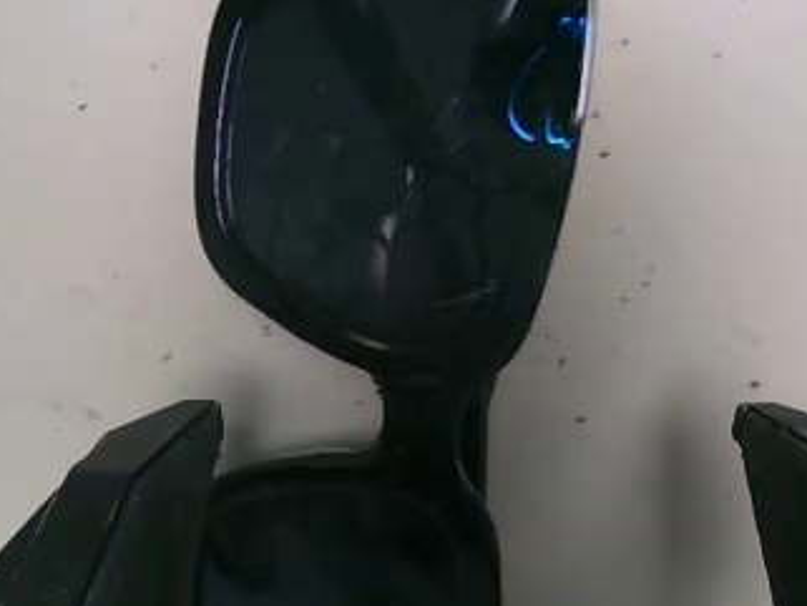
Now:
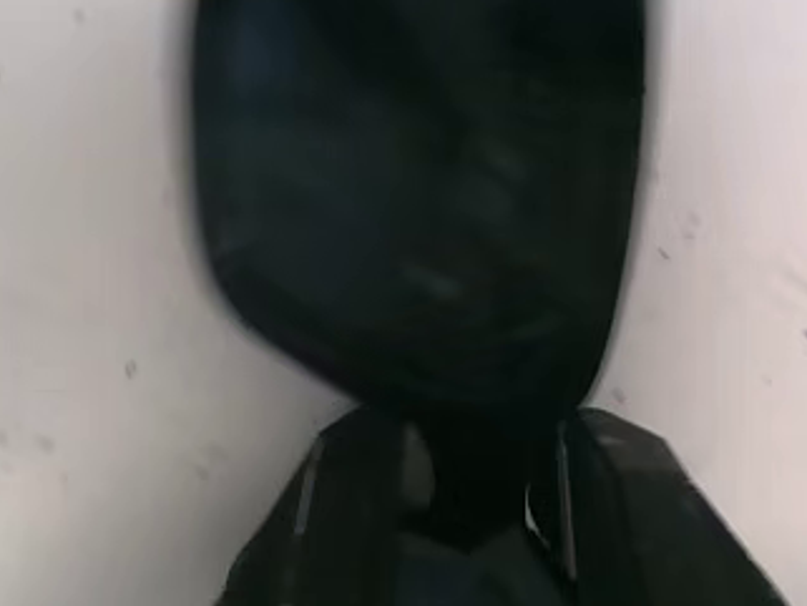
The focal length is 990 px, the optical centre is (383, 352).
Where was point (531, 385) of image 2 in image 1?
moved
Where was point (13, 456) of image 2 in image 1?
[62, 422]
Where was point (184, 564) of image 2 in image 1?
hidden
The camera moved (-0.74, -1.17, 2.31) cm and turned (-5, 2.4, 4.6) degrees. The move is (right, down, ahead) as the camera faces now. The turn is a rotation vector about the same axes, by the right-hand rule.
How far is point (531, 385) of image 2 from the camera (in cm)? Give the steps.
In image 1: it moved, so can't triangulate
Depth ≈ 11.6 cm
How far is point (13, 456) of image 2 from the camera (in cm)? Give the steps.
In image 1: (62, 422)
Lens distortion: small
With the camera's turn undone = (62, 422) rotated by (5, -2.4, -4.6) degrees = (20, 363)
Parallax in y = 363 - 456 = -93 px
Pixels from centre = 363 - 352 = 11 px
Depth = (focal length · move down - pixels from centre · move ahead) / parallax = (990 · (-1.17) - 11 · 2.31) / (-93) = (-1158.3 - 25.41) / (-93) = -1183.71 / (-93) = 12.7 cm
